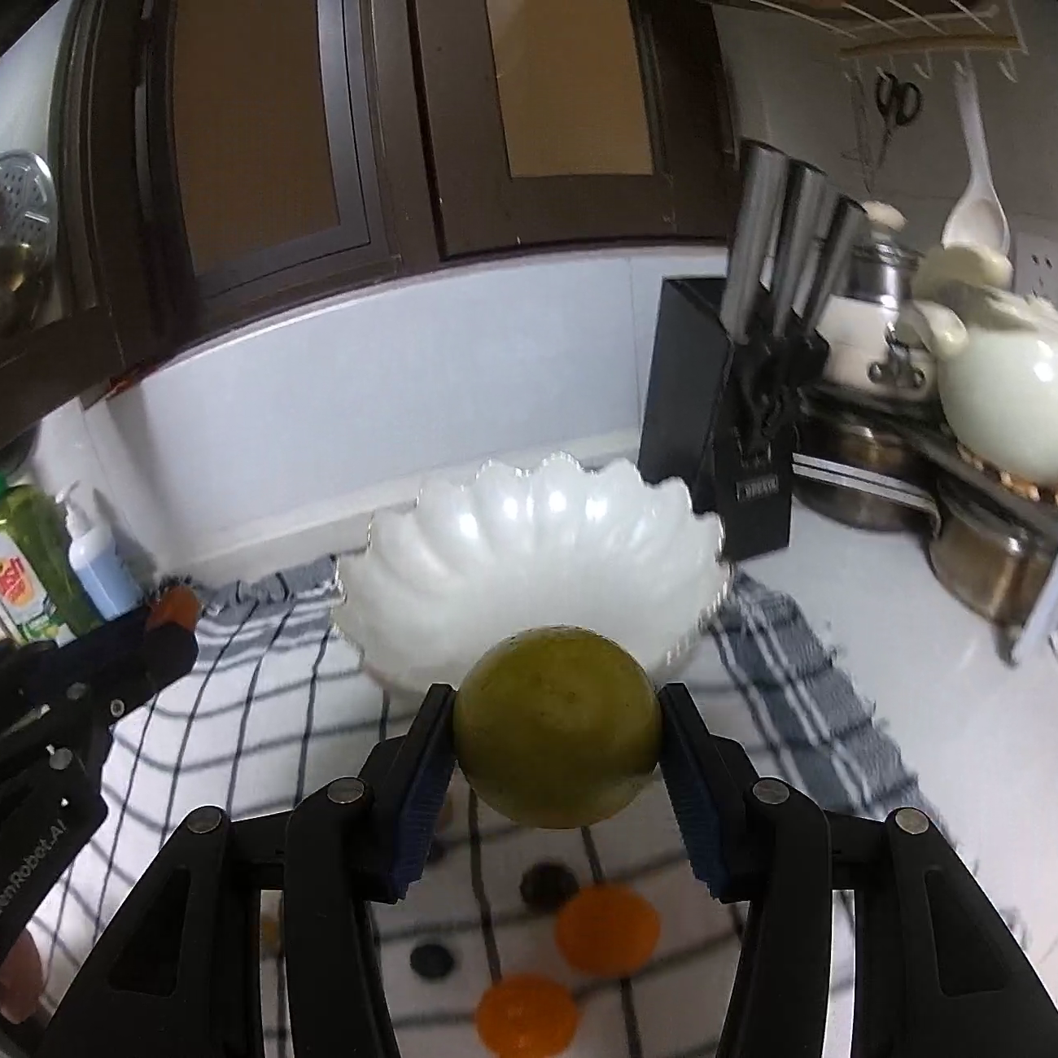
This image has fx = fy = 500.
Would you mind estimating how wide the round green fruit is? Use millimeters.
44

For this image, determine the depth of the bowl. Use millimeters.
435

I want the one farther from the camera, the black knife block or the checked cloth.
black knife block

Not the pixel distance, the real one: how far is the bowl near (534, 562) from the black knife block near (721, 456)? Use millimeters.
181

